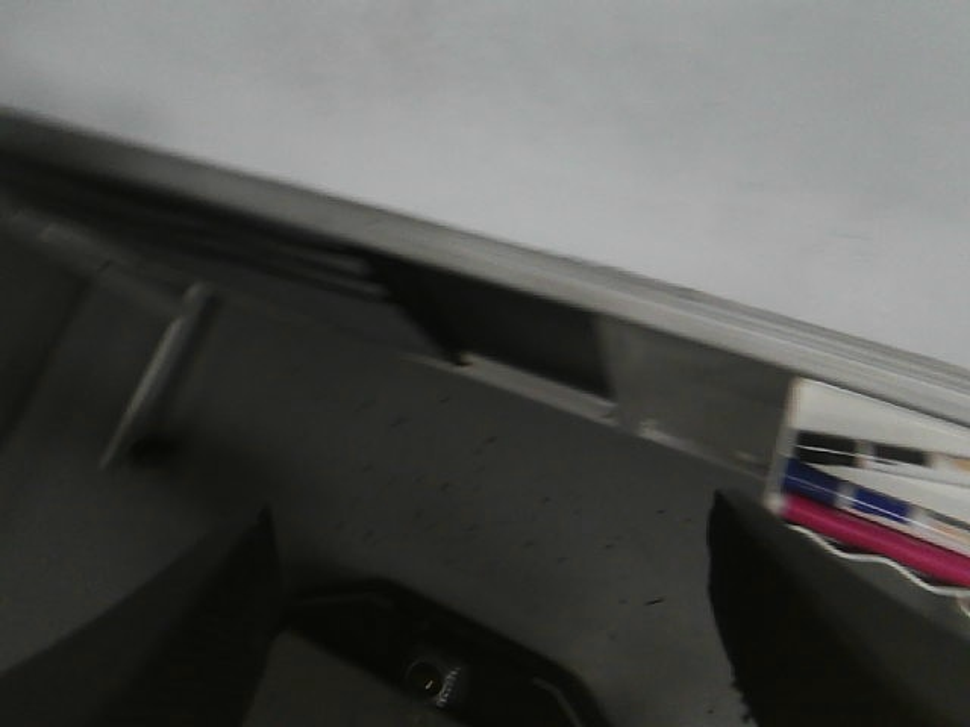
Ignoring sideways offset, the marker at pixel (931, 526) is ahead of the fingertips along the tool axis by 218 mm.
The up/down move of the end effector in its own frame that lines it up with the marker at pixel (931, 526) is 145 mm down.
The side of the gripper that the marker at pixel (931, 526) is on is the right.
